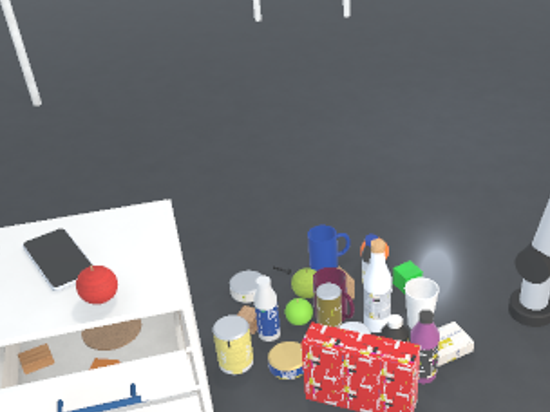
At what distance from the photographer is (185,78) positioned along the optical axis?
2.76 metres

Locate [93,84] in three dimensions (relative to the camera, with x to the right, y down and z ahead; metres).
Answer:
(-0.653, -0.438, 2.771)

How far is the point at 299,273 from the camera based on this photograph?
1.69 meters

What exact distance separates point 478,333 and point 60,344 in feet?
2.87

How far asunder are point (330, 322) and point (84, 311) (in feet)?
1.89

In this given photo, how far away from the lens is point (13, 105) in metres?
2.66

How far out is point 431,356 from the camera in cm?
142.0

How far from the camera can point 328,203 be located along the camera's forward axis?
2.03 meters

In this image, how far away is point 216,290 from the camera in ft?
5.79

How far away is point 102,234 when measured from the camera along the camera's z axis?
1320 mm

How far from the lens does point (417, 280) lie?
1578 millimetres

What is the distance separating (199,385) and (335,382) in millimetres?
285

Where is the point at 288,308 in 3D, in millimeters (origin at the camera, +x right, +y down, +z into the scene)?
(31, 229, 1619)
